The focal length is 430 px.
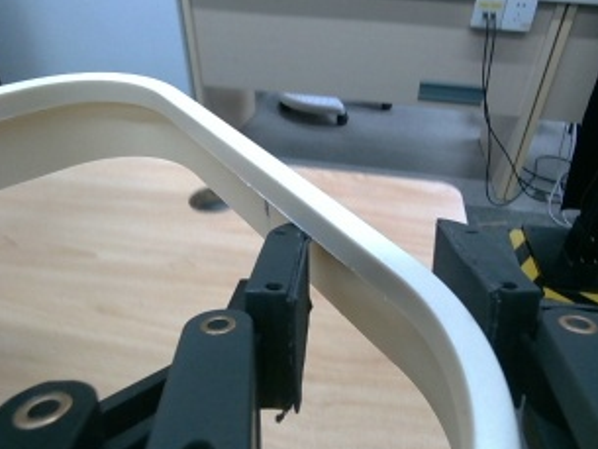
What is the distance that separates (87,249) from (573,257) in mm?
1312

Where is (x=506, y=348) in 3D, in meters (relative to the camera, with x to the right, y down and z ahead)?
(0.037, 0.022, 0.072)

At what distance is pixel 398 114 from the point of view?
2143mm

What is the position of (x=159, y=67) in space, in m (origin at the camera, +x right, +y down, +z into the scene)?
(-0.481, -0.548, 1.531)

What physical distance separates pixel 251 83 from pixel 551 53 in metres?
0.965

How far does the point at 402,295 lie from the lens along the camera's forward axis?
0.257 feet

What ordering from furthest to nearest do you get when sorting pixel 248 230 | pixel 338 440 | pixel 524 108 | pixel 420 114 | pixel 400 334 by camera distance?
pixel 420 114, pixel 524 108, pixel 248 230, pixel 338 440, pixel 400 334

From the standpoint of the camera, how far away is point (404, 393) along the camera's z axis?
0.253 metres

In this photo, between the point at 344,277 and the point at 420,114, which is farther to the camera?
the point at 420,114

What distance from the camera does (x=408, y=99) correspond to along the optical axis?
139.7 centimetres

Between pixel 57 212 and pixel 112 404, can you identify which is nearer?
pixel 112 404

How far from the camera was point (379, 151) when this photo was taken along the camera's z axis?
1818 millimetres

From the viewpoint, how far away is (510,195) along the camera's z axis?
149.4 cm

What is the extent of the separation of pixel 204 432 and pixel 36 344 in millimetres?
292

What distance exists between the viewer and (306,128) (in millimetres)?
1996

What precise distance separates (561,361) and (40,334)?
32.1cm

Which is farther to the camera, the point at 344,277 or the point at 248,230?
the point at 248,230

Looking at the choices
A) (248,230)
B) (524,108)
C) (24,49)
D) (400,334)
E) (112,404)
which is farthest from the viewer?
(24,49)

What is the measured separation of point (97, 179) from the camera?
465 mm

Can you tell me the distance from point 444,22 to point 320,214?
4.430 ft

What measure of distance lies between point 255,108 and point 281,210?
217.4 centimetres

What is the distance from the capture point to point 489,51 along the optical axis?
4.048 feet

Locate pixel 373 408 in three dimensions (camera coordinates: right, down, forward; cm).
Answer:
(4.4, 10.8, 24.5)
